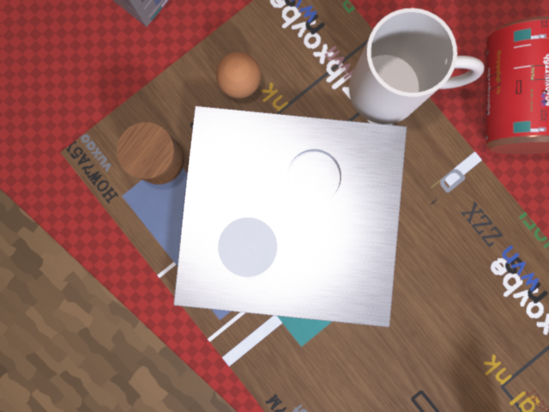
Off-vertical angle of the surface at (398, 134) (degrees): 90
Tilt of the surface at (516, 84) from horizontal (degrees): 42
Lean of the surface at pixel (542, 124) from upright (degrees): 80
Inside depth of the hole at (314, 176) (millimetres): 15
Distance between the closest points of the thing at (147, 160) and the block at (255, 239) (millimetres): 9
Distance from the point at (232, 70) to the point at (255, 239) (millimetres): 156
